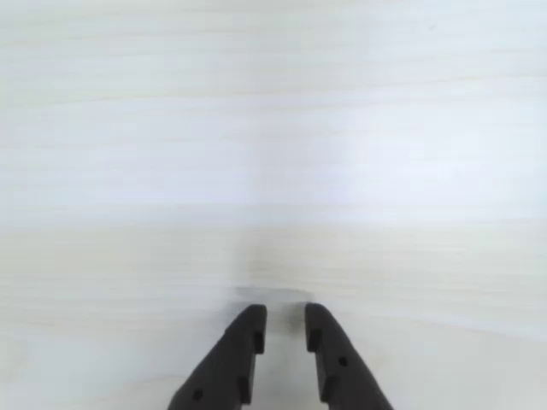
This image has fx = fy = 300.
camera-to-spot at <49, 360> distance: 13.7 centimetres
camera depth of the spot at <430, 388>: 11.7 centimetres
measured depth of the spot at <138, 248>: 13.1 centimetres
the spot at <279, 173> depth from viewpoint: 12.3 centimetres
